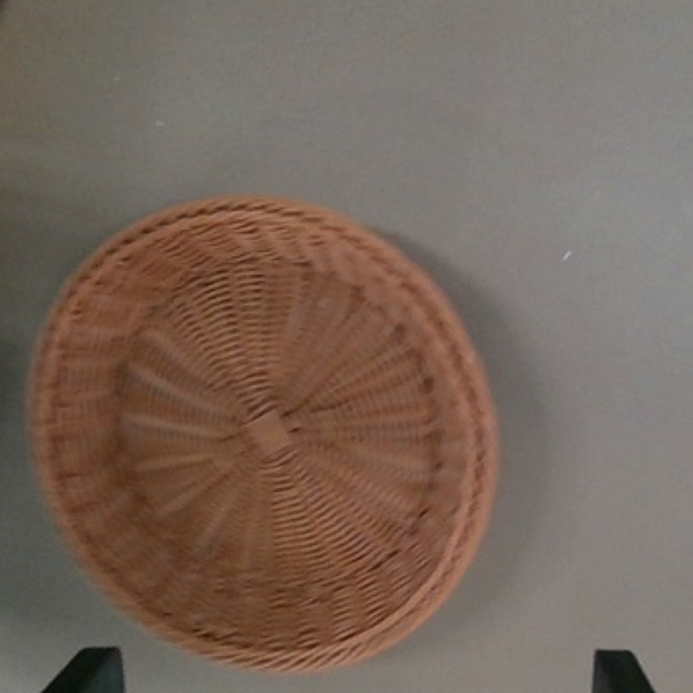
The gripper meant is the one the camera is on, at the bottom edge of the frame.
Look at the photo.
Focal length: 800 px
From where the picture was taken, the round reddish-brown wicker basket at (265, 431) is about 51 cm away.
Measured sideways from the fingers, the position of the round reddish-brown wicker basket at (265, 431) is 9 cm left.
